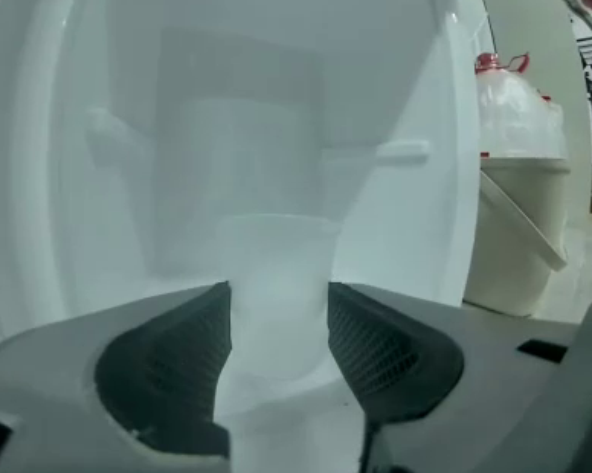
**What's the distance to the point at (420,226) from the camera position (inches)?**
Depth: 7.8in.

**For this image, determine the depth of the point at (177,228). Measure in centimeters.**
Approximately 21.9cm.

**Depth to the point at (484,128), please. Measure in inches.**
About 15.9in.

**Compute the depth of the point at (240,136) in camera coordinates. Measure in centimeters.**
Somewhere near 21.6cm.

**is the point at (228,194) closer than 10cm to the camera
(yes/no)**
no

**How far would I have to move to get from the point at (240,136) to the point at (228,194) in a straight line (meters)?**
roughly 0.063m

